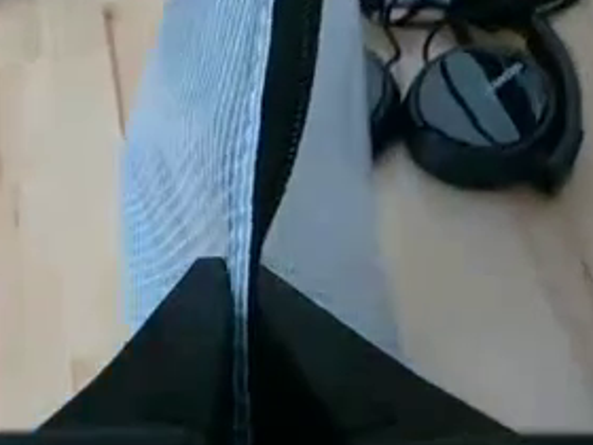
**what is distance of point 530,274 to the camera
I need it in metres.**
0.336

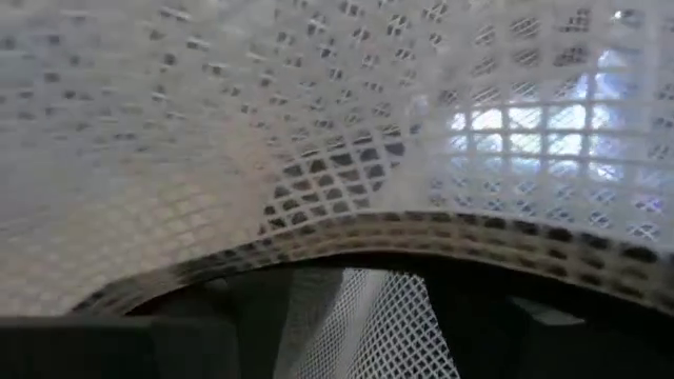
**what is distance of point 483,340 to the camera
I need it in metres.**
0.071

